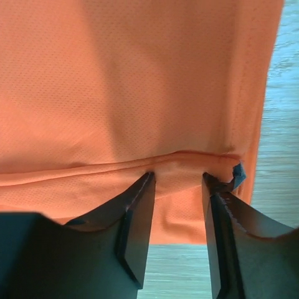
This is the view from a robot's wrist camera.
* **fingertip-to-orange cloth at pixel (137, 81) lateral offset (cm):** left by 1.9
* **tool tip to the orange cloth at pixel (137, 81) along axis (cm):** 2.0
